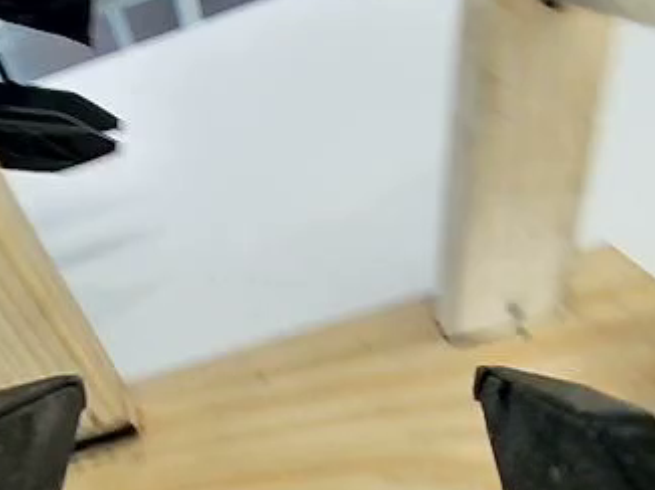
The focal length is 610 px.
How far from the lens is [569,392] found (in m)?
0.080

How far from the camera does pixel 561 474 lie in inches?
2.90

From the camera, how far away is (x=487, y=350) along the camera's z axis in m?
0.227

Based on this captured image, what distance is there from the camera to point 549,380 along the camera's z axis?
0.287ft

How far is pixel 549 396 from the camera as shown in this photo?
79 millimetres

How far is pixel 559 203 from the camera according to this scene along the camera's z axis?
215 millimetres

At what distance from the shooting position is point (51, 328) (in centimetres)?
20.4

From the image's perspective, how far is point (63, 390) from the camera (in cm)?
9.0
